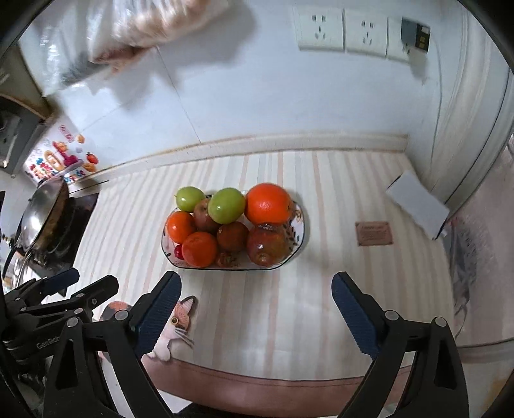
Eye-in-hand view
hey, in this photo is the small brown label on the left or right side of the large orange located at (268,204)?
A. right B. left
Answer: A. right
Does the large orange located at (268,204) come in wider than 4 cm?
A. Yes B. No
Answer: A. Yes
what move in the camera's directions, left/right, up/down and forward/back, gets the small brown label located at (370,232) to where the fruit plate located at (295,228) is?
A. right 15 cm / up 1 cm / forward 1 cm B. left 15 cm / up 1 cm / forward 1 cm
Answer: B. left 15 cm / up 1 cm / forward 1 cm
